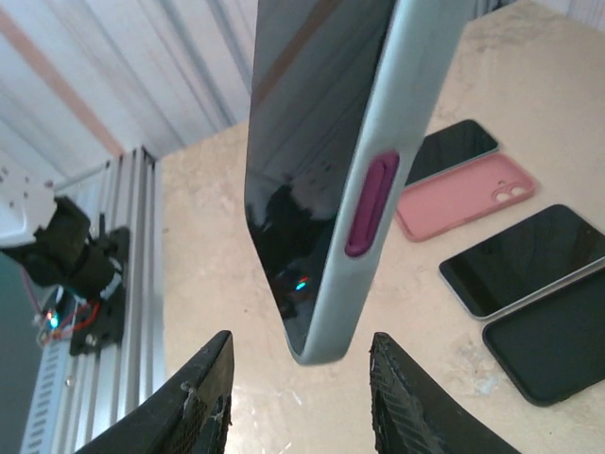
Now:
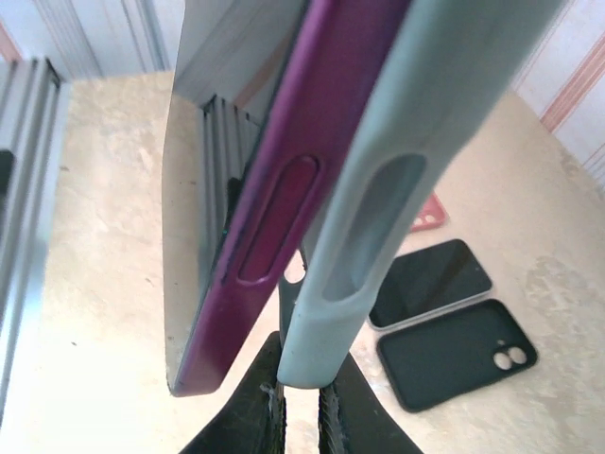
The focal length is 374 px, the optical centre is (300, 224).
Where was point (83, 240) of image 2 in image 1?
[188, 286]
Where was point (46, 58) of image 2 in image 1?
[142, 146]
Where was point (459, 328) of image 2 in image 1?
[582, 302]
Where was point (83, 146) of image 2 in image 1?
[177, 207]
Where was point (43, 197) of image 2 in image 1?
[154, 257]
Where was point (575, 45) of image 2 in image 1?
out of view
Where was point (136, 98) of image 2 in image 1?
[212, 157]
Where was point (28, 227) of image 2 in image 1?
[146, 284]
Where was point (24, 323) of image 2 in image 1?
[154, 364]
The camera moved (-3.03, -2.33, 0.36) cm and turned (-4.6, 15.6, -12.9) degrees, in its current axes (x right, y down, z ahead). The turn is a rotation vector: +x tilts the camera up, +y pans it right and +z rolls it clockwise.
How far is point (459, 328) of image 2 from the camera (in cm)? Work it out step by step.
Match in image 1: (582, 302)
Lens distortion: small
Without the rotation = (582, 302) rotated by (4.6, -15.6, 12.9) degrees = (428, 304)
Disparity in x = 428 - 459 = -31 px
Pixels from centre = 428 - 300 = 128 px
Depth = (focal length * move right - pixels from centre * move ahead) / disparity = (374 * (-3.03) - 128 * 0.36) / (-31) = (-1133.22 - 46.08) / (-31) = -1179.3 / (-31) = 38.0 cm
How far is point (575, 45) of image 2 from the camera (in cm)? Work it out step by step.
Match in image 1: out of view, so can't triangulate
Depth: about 50.9 cm
